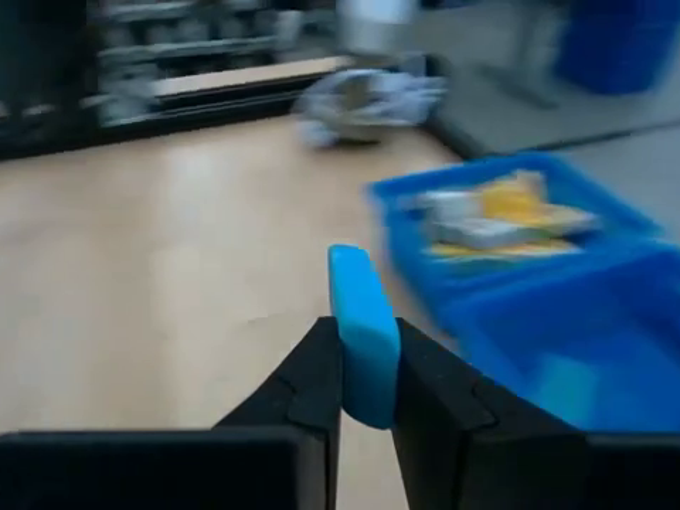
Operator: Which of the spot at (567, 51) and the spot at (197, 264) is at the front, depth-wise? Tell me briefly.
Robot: Closer: the spot at (197, 264)
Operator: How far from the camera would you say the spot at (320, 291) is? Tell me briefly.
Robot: Depth: 32.6 centimeters.
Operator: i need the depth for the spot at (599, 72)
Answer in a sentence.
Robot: Its depth is about 277.3 centimeters.
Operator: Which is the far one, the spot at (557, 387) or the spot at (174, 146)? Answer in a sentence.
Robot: The farther one is the spot at (174, 146).
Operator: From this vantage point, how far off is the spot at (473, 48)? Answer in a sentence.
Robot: The camera is 326.7 centimeters from the spot at (473, 48).
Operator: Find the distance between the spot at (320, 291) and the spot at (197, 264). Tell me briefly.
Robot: Straight line: 9.9 centimeters.
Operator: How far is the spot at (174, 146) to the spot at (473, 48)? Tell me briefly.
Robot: 327.1 centimeters or so.
